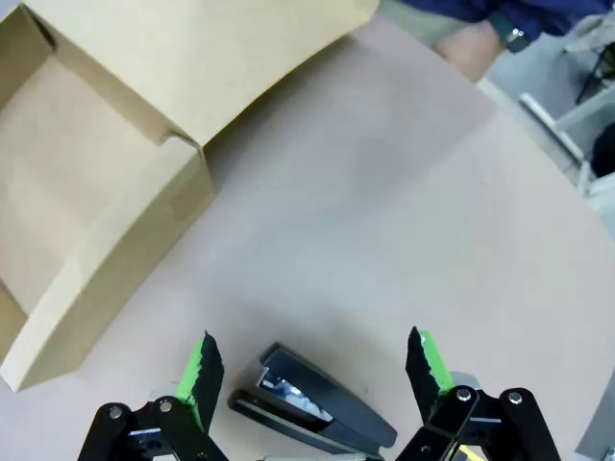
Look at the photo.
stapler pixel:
(312, 404)
